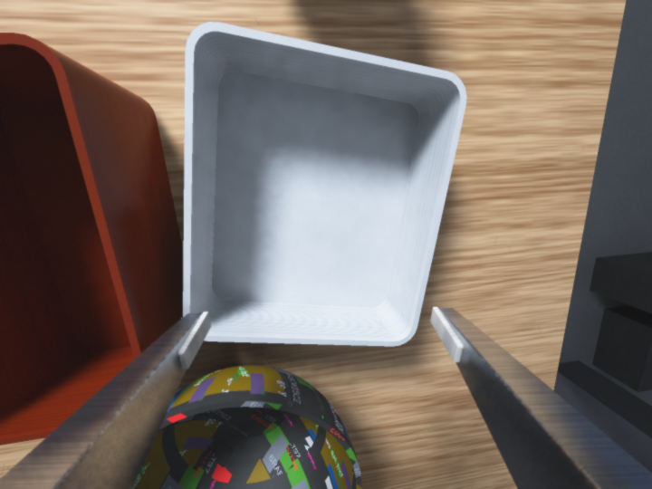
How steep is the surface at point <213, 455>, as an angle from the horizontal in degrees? 44°.
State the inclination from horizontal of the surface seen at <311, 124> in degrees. 0°.
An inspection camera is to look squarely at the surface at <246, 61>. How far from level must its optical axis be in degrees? 0°.
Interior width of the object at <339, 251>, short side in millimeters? 144 mm.
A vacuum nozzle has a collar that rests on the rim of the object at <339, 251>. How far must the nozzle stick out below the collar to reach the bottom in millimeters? 50 mm.
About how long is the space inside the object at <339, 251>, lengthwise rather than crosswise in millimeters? 165 mm.
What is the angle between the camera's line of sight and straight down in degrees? 16°.
